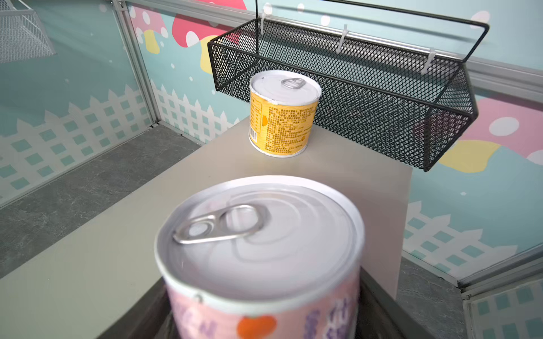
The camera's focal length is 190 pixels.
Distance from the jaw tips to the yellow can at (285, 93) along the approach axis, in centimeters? It's 13.7 centimeters.
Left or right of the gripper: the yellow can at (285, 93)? Going by the photo, right.
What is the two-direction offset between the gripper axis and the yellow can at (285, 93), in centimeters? Shift 2.1 centimeters to the right and 5.9 centimeters up.
